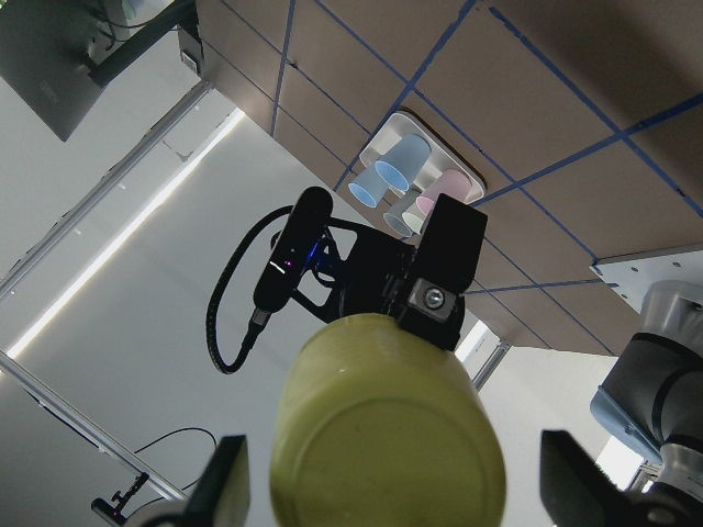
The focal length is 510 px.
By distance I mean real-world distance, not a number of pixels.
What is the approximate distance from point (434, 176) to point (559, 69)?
424 mm

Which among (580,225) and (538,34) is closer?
(538,34)

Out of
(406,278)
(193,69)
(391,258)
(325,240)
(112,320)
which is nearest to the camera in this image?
(406,278)

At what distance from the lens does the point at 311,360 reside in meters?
0.181

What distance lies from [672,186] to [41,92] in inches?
47.70

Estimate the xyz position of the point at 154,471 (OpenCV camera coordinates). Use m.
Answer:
(-0.524, 0.547, 1.341)

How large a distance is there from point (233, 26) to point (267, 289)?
91.8cm

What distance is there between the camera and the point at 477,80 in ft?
2.308

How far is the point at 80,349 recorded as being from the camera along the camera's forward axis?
2436 mm

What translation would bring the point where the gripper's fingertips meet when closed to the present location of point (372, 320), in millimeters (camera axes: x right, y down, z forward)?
(-4, -35, 42)

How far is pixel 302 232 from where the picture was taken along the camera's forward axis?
1.072 ft

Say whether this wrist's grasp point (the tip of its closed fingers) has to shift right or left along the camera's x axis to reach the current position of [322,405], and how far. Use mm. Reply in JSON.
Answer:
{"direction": "left", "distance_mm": 20}

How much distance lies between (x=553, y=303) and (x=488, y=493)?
1070 mm

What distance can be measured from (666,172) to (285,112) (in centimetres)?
89.0

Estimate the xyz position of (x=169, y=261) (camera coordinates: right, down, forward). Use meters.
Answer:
(-0.914, -0.009, 2.537)

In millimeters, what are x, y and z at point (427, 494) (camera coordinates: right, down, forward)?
(20, 61, 136)

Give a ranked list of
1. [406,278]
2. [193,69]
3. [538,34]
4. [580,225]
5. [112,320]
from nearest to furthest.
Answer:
[406,278] → [538,34] → [580,225] → [193,69] → [112,320]

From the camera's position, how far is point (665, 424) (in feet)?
2.101

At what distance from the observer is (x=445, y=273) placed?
8.77 inches

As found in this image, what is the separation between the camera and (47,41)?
3.375ft

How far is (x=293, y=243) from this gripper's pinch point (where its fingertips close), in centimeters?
18.7

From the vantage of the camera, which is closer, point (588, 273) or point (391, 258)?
point (391, 258)

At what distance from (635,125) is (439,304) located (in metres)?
0.511

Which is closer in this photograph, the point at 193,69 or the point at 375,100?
the point at 375,100

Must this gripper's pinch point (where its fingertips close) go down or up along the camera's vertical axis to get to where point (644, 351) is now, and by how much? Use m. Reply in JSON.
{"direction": "down", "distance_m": 0.068}

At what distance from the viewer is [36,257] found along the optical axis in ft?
4.450

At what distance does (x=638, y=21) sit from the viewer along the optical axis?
48.3 centimetres
